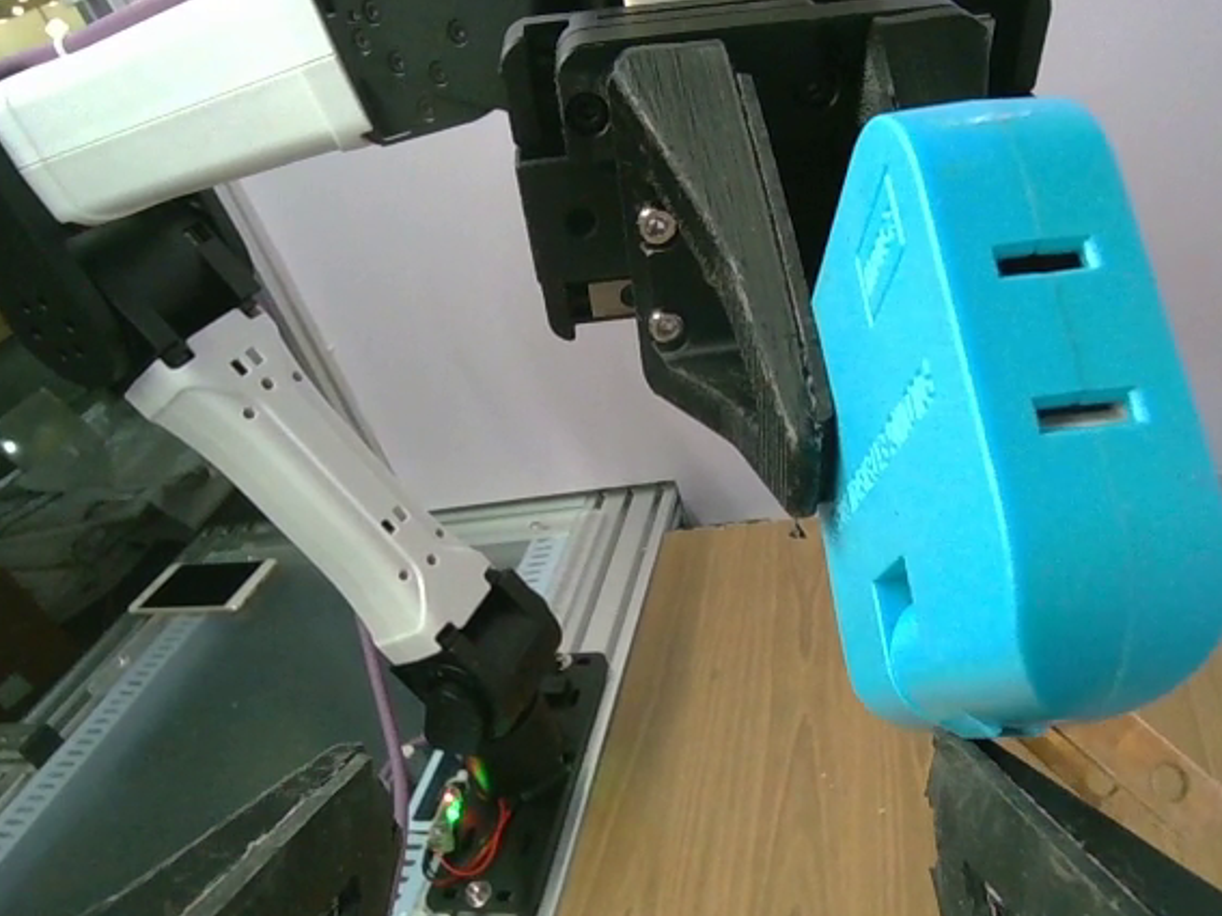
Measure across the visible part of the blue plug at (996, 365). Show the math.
Actual span ≈ 5.1 cm
Edge pixels: (948, 105), (1062, 720)
Span in the image = √((1062 − 948)² + (720 − 105)²) = 625 px
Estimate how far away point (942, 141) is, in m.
0.07
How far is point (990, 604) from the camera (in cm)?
6.4
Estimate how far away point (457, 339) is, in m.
0.74
